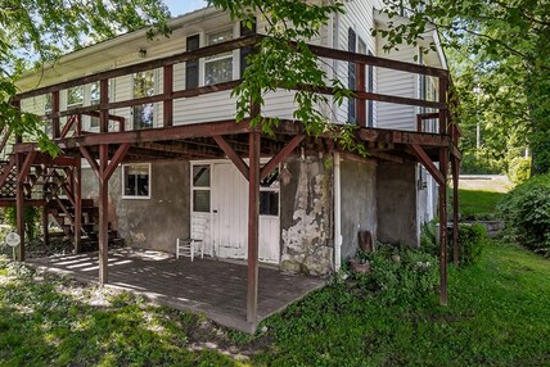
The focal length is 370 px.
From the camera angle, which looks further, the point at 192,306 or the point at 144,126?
the point at 144,126

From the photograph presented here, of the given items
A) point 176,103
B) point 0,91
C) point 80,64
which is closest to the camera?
point 0,91

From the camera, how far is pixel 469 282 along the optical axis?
7.37 m

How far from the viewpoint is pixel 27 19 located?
654 centimetres

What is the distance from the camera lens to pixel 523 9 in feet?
12.5

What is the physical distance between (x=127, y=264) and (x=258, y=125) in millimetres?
4975

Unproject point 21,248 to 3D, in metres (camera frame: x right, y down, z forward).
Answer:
(-5.51, 1.41, 7.53)

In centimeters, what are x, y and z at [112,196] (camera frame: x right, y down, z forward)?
(-458, 38, 1002)

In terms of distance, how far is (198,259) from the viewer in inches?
326

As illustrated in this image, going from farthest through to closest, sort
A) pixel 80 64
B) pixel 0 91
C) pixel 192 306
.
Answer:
pixel 80 64 → pixel 192 306 → pixel 0 91

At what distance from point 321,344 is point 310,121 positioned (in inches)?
104

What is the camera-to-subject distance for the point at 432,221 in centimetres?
1352

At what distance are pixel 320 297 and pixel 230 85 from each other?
3.53 metres

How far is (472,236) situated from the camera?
9368 mm

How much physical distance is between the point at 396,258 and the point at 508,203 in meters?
7.70

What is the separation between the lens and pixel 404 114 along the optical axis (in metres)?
9.32

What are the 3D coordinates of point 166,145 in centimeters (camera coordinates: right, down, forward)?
(-194, -67, 643)

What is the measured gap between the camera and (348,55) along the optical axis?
5173 mm

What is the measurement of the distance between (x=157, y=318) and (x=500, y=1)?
5.54m

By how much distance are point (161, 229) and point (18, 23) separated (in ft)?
17.7

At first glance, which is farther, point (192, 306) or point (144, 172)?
point (144, 172)

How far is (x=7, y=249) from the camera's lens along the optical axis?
8.71 metres

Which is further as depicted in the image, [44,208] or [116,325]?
[44,208]
